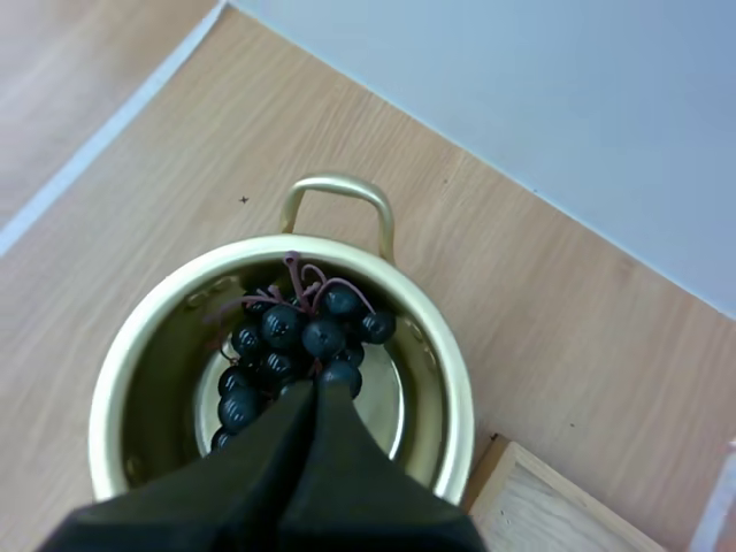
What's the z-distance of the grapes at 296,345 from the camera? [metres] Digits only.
0.215
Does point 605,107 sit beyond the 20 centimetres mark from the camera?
Yes.
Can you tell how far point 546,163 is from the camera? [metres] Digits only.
0.309
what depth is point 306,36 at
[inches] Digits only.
12.6
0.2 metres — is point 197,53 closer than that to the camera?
No.
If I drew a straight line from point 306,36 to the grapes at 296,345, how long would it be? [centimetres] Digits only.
23.2
